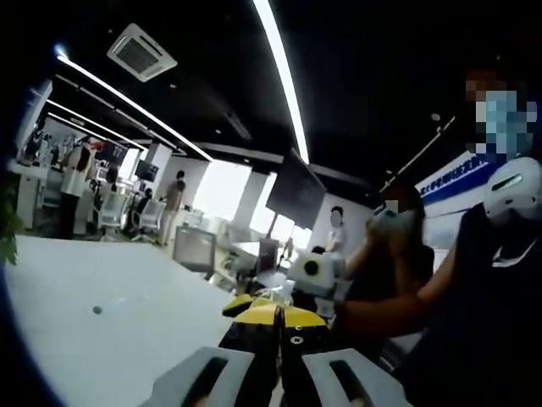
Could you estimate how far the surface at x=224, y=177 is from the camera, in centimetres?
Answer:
549.3 cm
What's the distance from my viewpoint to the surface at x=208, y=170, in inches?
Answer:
220.4 in
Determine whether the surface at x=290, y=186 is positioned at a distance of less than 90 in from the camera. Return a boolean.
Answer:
True
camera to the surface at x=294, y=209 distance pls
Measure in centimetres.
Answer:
108.0 cm
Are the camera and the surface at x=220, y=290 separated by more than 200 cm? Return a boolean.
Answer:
False
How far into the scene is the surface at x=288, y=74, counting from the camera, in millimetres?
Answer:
1234 mm
